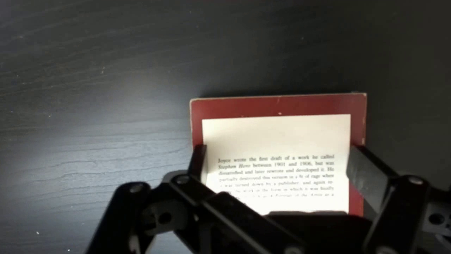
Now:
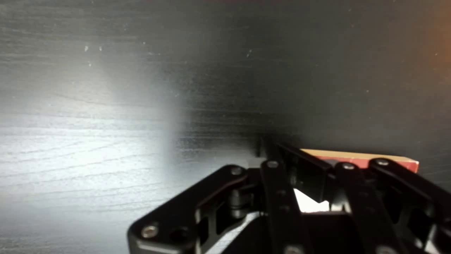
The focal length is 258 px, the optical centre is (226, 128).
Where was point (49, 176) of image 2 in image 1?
out of view
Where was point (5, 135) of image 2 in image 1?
out of view
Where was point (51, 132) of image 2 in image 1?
out of view
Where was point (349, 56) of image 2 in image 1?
[198, 53]
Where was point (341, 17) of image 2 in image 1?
[180, 17]
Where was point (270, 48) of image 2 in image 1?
[118, 58]
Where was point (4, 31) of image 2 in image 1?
out of view
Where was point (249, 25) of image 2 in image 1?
[96, 42]
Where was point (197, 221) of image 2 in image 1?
on the gripper
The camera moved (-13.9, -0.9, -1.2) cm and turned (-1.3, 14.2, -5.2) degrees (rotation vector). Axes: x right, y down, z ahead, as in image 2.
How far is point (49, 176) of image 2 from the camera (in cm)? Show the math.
Same point in image 1: out of view, so can't triangulate
Depth by eye ≈ 16.2 cm
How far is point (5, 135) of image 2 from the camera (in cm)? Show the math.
Same point in image 1: out of view, so can't triangulate
Depth by eye ≈ 15.4 cm
